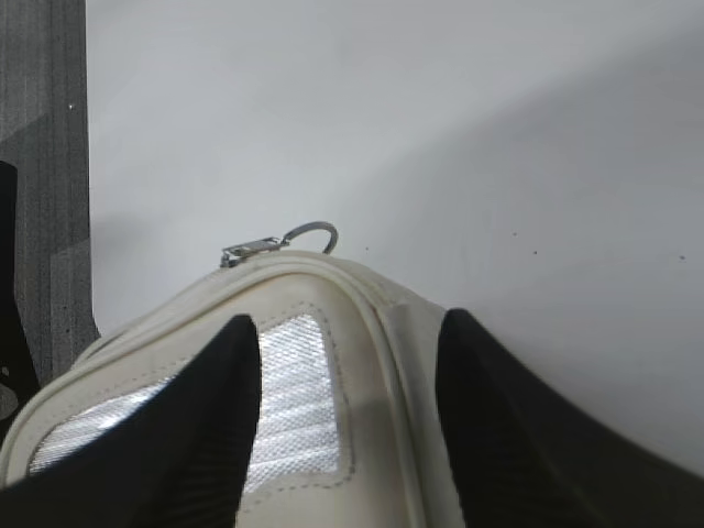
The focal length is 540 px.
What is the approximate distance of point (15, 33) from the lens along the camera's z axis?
7.411 feet

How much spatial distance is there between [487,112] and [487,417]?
0.20 metres

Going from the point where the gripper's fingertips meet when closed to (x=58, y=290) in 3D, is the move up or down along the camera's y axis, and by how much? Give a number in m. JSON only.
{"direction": "down", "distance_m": 0.115}

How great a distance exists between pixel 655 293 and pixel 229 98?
0.28 m

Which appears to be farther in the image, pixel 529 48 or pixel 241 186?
pixel 241 186

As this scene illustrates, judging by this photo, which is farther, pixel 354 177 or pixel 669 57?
pixel 354 177

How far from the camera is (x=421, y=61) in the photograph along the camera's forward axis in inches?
11.49

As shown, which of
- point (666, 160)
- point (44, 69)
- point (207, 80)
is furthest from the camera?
point (44, 69)

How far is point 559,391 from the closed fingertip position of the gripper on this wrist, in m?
0.13

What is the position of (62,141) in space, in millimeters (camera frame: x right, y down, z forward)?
(-993, -349, 1849)

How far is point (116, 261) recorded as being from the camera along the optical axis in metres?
0.37

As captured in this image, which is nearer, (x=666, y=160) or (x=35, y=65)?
(x=666, y=160)

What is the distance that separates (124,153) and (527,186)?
0.29 m

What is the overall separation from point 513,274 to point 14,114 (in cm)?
232.7

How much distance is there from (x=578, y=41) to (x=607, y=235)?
0.10 meters

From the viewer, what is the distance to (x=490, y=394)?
85mm

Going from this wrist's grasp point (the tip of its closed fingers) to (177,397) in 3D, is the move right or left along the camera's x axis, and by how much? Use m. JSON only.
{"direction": "left", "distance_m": 0.026}

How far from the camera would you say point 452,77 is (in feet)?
0.92

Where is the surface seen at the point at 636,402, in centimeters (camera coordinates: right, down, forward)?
(10.3, 5.8, 19.9)

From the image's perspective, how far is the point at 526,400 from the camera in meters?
0.08

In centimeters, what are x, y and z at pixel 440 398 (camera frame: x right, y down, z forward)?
(1.9, 3.3, 11.7)

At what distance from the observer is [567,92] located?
0.810 ft

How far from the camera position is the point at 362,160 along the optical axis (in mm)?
292

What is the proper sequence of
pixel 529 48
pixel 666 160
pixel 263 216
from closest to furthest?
pixel 666 160 → pixel 529 48 → pixel 263 216

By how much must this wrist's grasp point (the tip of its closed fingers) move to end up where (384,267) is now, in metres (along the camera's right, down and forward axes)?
(0.016, -0.014, 0.145)

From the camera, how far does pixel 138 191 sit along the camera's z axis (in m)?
0.38

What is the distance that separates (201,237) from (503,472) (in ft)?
0.93
